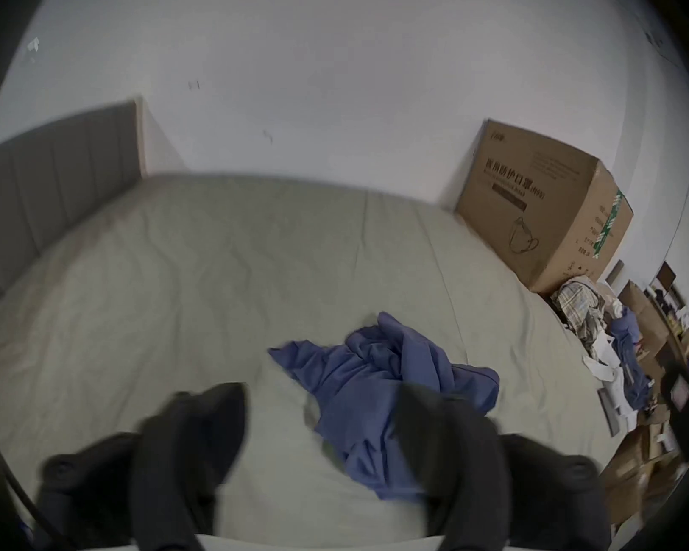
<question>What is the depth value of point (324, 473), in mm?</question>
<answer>about 200 millimeters</answer>
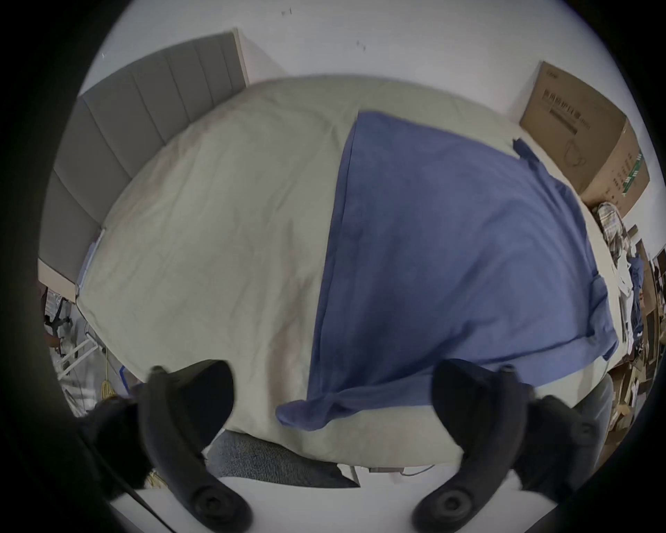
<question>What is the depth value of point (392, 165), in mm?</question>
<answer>about 246 millimeters</answer>
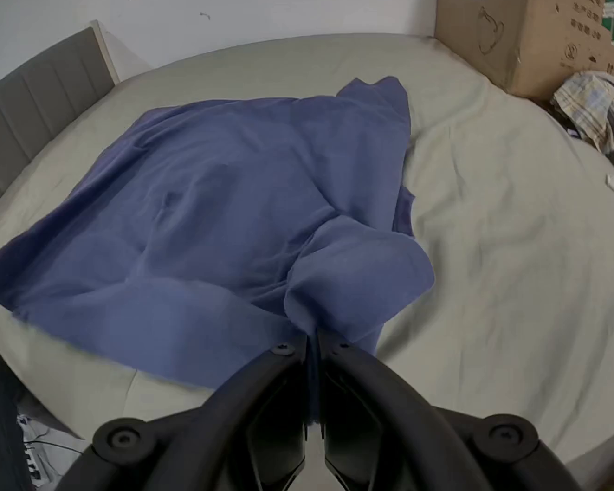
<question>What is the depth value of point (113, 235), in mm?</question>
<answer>about 247 millimeters</answer>
